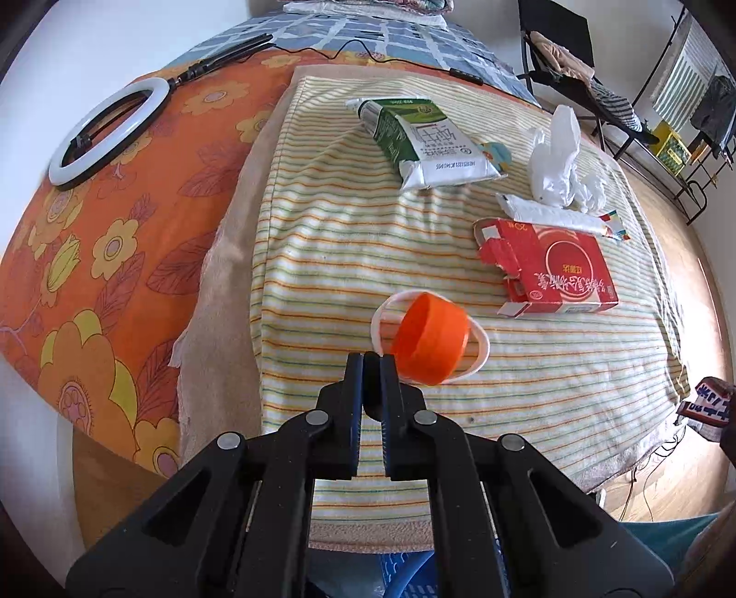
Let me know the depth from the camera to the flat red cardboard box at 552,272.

18.0 cm

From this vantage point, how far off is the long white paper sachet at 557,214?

21.0 cm

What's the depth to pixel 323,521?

11.7 cm

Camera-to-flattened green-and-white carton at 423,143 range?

20.3 cm

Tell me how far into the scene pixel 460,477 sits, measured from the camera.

5.4 cm

